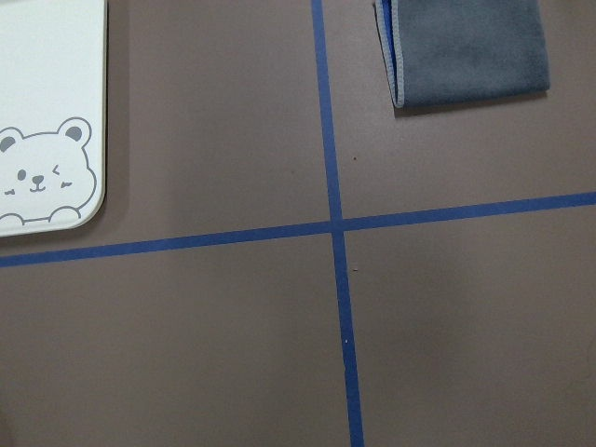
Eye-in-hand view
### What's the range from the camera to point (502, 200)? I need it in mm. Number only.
346

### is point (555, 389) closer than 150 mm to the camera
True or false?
False.

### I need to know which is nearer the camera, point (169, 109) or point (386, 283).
point (386, 283)

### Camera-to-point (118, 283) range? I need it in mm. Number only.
375

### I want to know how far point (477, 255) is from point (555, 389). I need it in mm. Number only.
111

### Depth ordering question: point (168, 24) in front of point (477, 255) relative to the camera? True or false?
False.

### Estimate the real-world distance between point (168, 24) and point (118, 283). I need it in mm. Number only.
252

